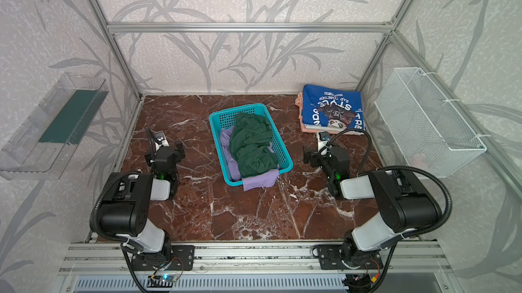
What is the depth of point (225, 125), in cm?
107.7
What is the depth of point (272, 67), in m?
1.168
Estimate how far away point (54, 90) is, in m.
0.712
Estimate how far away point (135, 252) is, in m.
0.756
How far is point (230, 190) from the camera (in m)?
0.901
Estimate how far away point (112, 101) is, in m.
1.059
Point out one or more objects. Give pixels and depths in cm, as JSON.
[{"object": "aluminium frame rail base", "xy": [108, 258], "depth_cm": 75.9}, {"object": "white wire mesh basket", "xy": [431, 145], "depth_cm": 78.3}, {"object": "aluminium back crossbar", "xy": [367, 27], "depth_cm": 96.1}]
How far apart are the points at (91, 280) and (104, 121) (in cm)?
57.7
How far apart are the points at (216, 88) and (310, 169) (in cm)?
63.7
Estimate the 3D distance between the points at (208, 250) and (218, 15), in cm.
89.3
